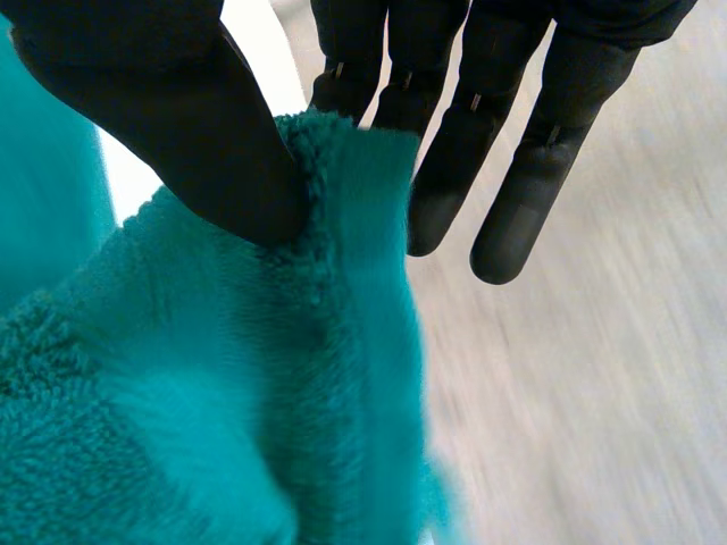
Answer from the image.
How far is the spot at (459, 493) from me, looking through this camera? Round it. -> From the lens, the spot at (459, 493) is about 53 cm away.
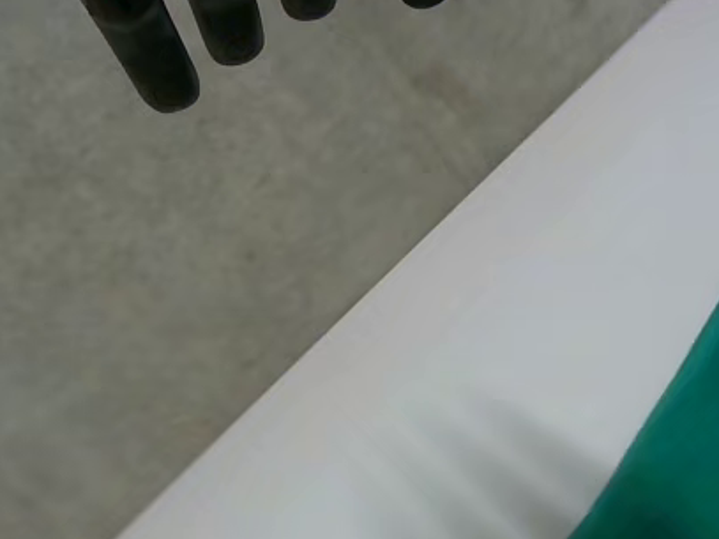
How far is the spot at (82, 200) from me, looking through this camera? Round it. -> From the lens, the spot at (82, 200) is about 60 cm away.
